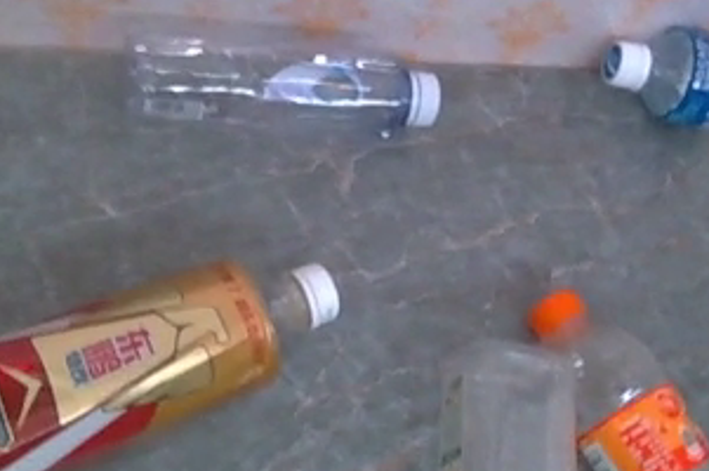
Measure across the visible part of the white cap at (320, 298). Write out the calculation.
Physical size ≈ 3.0 cm
Opposite edges: (307, 264), (329, 321)
Apparent size = √((329 − 307)² + (321 − 264)²) = 61 px
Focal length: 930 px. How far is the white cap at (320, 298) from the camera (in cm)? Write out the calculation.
Depth = focal length × physical size / apparent size = 930 × 3.0 / 61 = 45.7 cm
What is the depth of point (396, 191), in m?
0.555
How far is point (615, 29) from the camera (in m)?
0.628
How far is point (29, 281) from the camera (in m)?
0.462
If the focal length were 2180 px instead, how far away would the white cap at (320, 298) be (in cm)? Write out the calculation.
Depth = focal length × physical size / apparent size = 2180 × 3.0 / 61 = 107.2 cm
